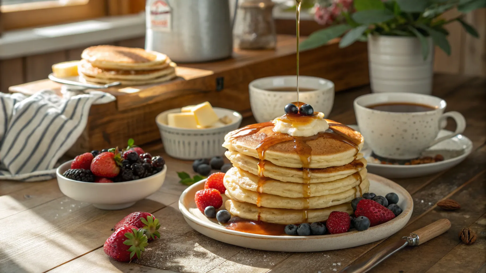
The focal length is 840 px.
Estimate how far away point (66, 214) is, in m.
0.908
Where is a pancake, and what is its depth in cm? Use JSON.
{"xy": [293, 202], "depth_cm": 83.3}
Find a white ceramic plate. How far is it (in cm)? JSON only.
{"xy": [297, 242], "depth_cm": 80.5}
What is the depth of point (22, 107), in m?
1.061
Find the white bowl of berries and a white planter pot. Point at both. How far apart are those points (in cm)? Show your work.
White bowl of berries: at (111, 177), depth ≈ 89.3 cm
White planter pot: at (399, 64), depth ≈ 127.6 cm
Difference in the image plane ≈ 40.6 cm
Depth difference = 127.6 − 89.3 = 38.3 cm
Straight-line distance = √(difference in the image plane² + depth difference²) = √(40.6² + 38.3²) = 55.8 cm
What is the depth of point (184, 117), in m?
1.071
